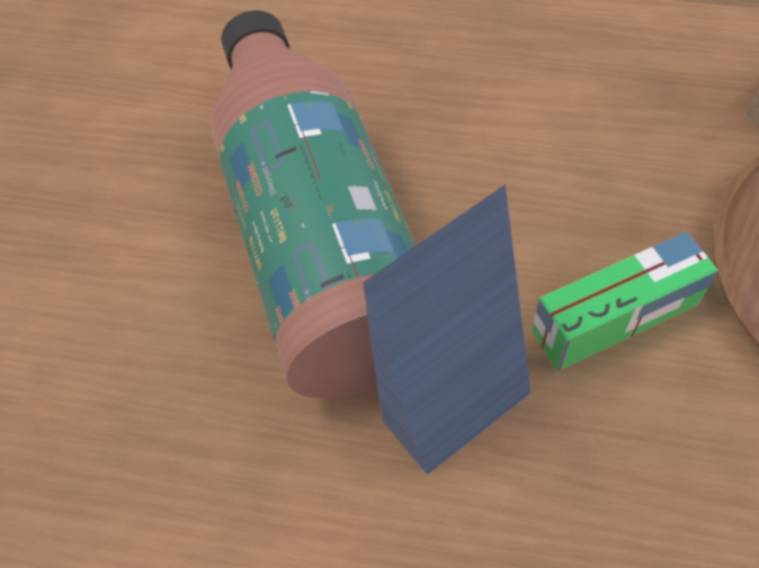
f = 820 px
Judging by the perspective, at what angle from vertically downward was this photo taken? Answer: 31°
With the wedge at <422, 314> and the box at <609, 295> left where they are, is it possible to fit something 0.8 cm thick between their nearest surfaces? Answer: Yes
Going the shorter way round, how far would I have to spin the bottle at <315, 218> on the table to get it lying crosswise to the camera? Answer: 71°
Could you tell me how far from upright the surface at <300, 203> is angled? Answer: 77°
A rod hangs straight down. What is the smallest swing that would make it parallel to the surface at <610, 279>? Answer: 90°
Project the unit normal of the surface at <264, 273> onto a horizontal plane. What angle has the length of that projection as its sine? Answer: 63°
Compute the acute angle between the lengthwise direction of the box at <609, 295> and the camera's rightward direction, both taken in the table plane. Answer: 25°
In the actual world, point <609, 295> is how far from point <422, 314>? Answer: 9.5 cm
